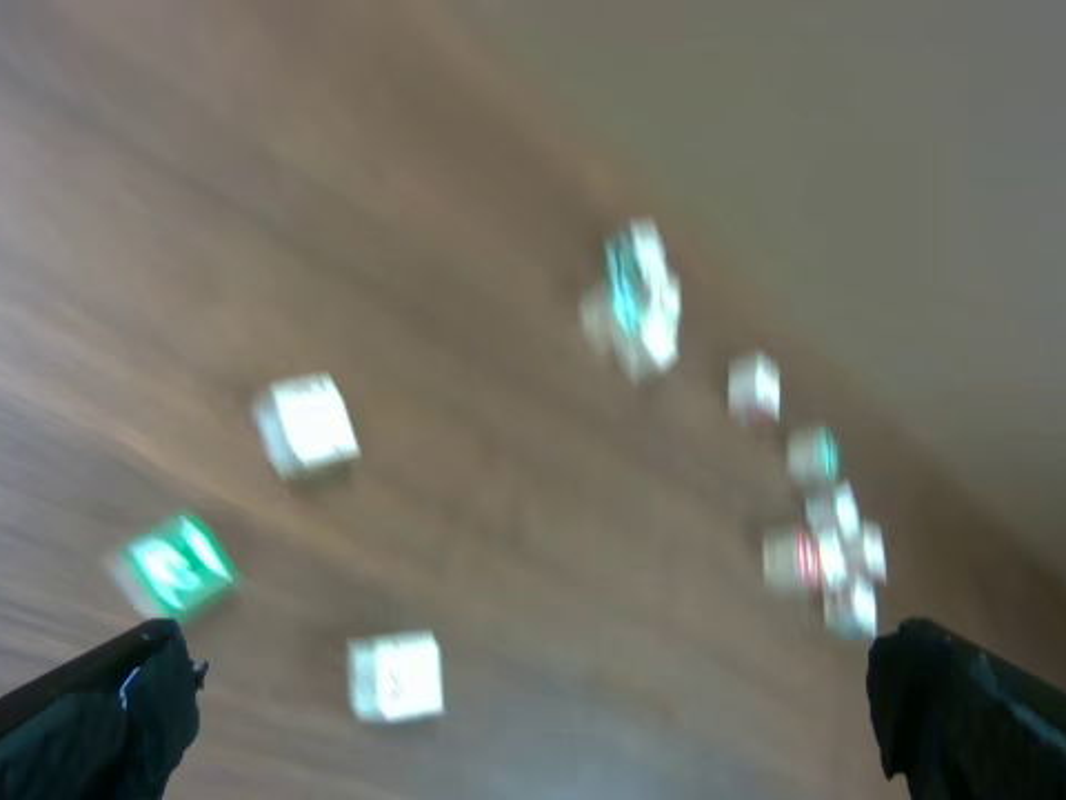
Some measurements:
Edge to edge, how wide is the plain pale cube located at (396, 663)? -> around 1.5in
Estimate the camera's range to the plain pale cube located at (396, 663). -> around 12.2in
